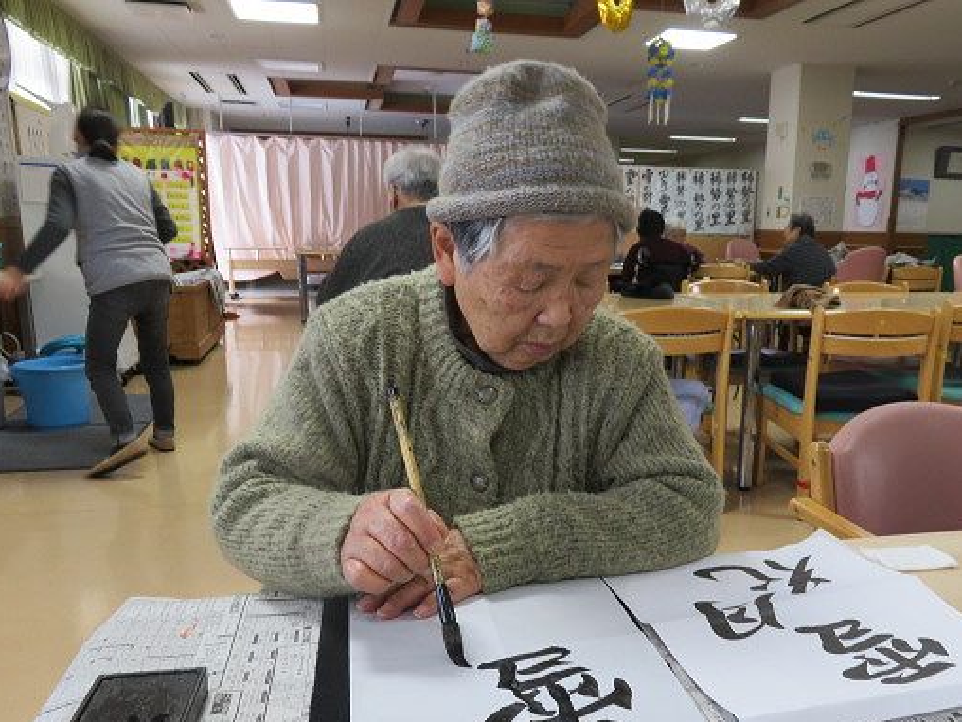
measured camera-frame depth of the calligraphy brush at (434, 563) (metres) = 1.051
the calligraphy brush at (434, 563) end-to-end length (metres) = 0.237
